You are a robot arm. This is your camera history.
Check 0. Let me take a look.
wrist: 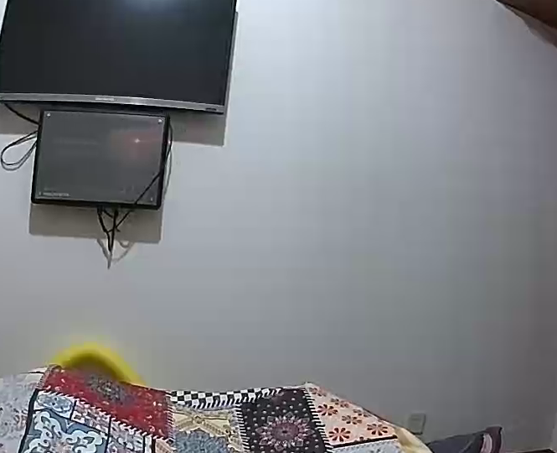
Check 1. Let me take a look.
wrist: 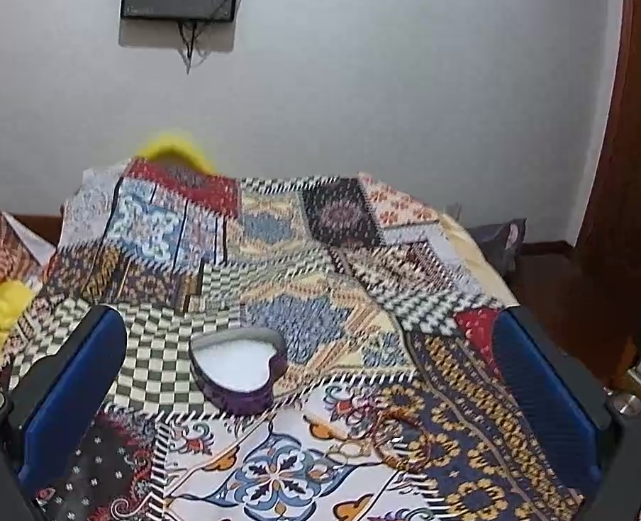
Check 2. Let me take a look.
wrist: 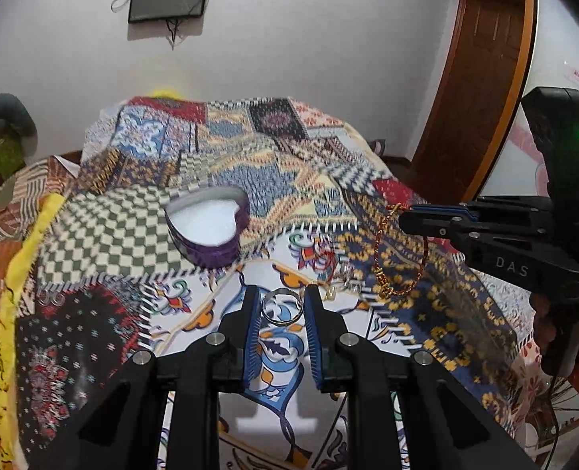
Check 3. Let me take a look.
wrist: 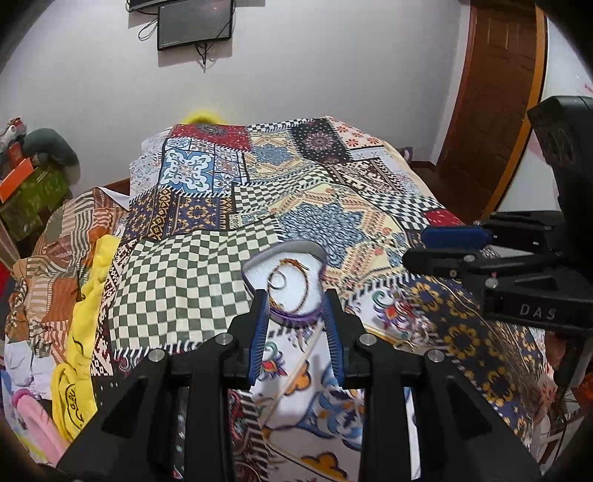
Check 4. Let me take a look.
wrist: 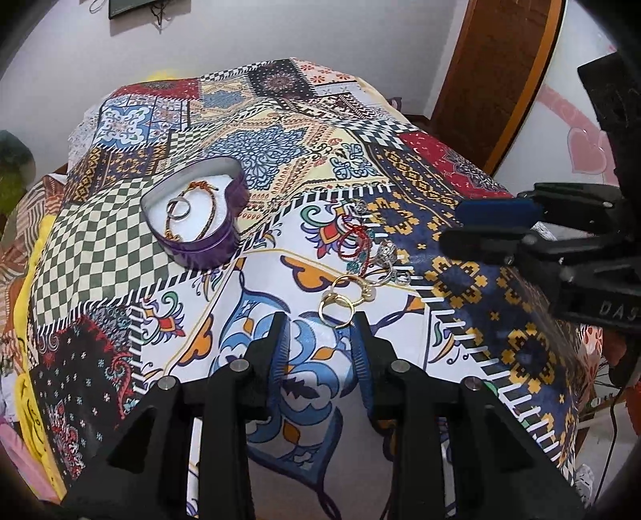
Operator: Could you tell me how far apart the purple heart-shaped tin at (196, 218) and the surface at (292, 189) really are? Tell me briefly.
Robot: Around 0.08 m, point to point.
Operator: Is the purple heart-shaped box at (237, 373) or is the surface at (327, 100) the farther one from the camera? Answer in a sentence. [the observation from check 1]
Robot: The surface at (327, 100) is more distant.
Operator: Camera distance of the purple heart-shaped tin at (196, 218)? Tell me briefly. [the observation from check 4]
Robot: About 0.18 m.
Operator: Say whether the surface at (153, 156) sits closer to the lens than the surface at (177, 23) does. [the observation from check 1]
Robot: Nope
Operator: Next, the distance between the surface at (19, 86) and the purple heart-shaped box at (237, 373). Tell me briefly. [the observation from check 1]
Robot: 1.50 m
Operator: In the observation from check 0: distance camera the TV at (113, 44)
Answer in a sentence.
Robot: I'd estimate 1.47 m.
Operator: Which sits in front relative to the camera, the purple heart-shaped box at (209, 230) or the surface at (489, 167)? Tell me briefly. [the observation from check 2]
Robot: Should be the purple heart-shaped box at (209, 230).
